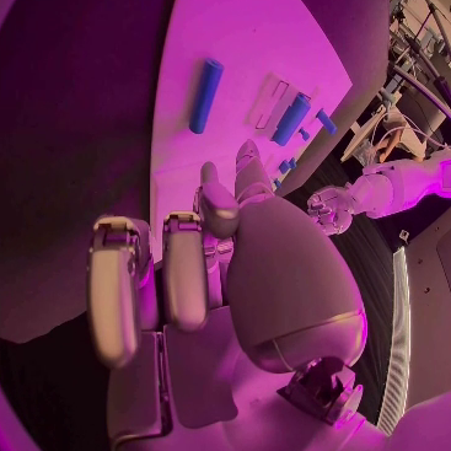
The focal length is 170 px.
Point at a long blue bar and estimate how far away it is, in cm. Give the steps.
Position in the image: (208, 96)
Edges: (194, 133), (215, 61)
Apparent span = √((215 - 194)² + (133 - 61)²) = 75 px
Real span ≈ 5.0 cm
Distance = focal length · real span / apparent span = 170 · 5.0 / 75 = 11.3 cm
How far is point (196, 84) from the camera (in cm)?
11.2
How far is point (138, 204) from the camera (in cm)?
16.5
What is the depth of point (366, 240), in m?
1.873
